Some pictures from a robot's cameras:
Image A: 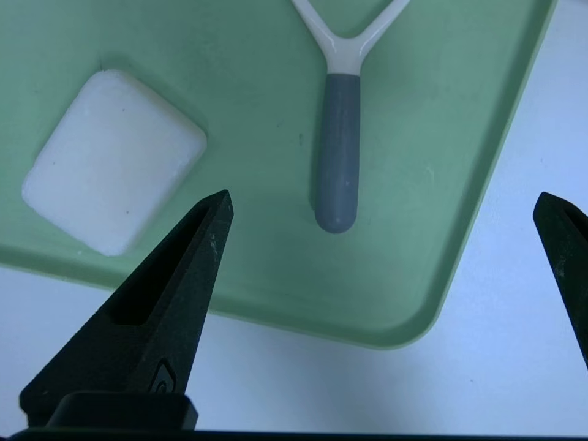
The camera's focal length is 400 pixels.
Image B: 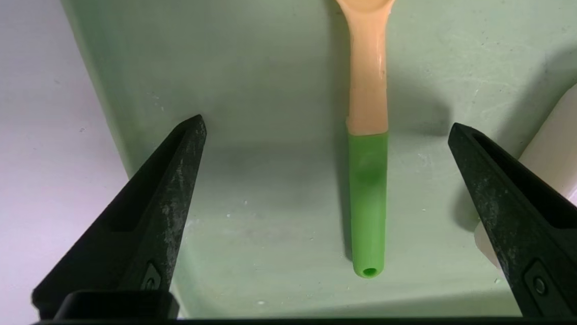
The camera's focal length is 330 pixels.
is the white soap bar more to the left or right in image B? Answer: Right
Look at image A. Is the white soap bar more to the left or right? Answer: Left
